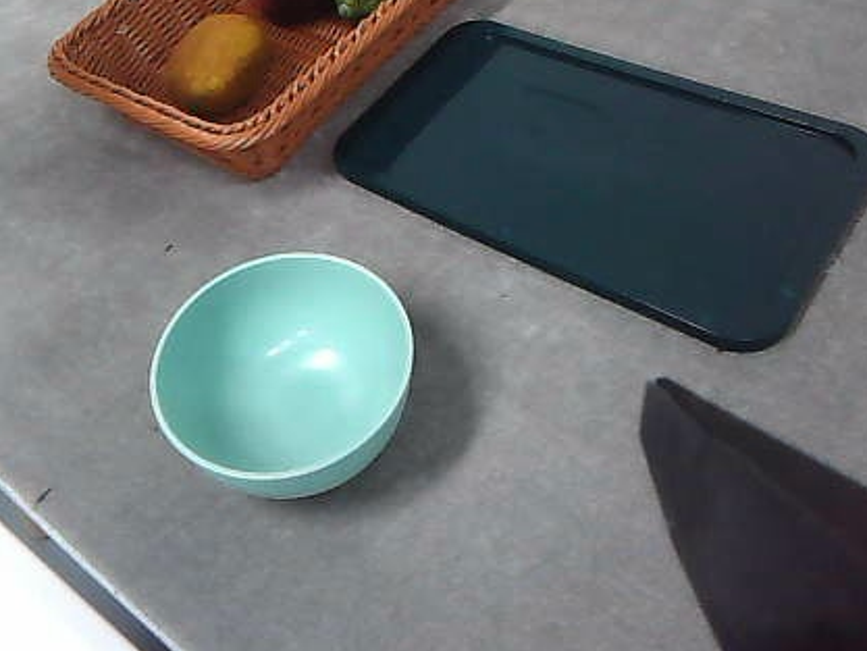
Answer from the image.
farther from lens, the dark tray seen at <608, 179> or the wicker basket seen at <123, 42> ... the wicker basket
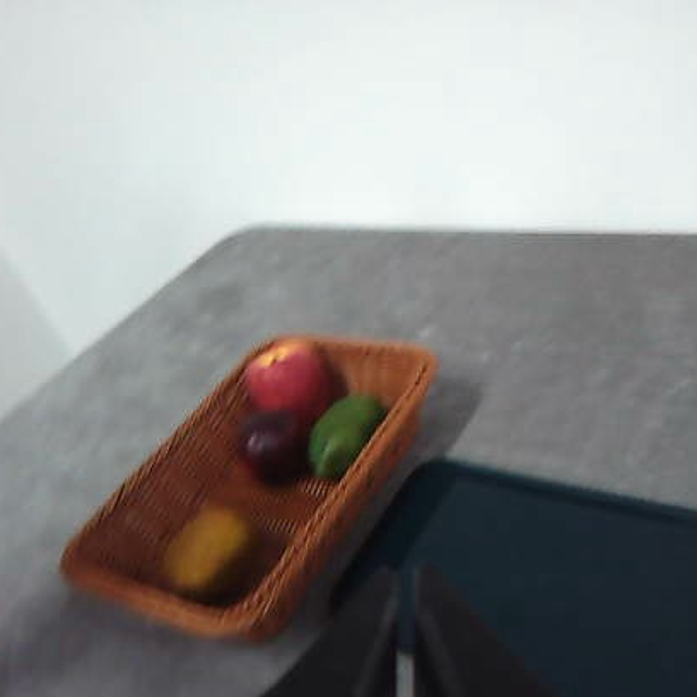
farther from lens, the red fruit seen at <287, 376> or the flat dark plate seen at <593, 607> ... the red fruit
